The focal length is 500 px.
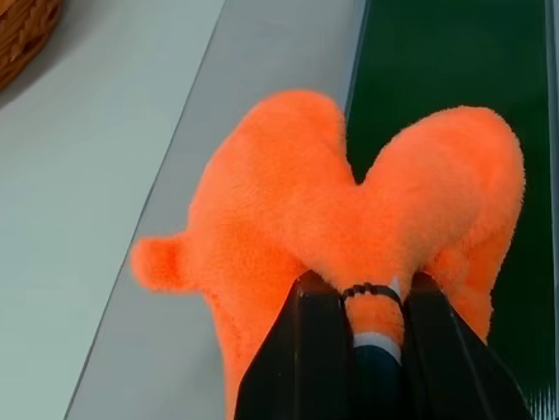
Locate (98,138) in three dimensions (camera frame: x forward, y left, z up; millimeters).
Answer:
(338, 117, 46)

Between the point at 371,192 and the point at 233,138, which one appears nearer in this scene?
the point at 371,192

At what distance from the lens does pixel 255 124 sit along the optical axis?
0.12m

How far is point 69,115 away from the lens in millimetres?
356

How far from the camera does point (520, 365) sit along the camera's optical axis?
0.14 meters

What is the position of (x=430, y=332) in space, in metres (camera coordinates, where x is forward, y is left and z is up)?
(0.069, -0.021, -0.017)

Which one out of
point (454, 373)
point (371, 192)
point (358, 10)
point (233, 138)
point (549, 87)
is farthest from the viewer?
point (358, 10)

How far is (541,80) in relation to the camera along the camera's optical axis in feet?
0.64

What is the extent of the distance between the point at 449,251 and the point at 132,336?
203mm

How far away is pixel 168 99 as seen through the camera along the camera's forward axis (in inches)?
13.45

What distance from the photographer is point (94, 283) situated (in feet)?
0.93

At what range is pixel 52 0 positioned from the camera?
0.39m

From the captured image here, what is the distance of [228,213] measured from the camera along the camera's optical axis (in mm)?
111

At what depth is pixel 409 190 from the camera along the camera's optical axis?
0.10 meters

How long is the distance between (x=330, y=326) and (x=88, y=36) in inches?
15.26

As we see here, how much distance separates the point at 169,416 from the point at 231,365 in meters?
0.15

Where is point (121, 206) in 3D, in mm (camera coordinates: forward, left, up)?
(305, 94, 1)

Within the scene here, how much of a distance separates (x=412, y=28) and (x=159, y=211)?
0.552ft

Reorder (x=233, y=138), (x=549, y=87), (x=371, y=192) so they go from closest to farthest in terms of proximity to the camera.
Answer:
(x=371, y=192)
(x=233, y=138)
(x=549, y=87)

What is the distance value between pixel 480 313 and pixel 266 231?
0.159 ft

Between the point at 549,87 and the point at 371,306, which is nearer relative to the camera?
the point at 371,306

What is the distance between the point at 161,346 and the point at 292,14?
24.0cm

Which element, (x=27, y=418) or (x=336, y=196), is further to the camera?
(x=27, y=418)
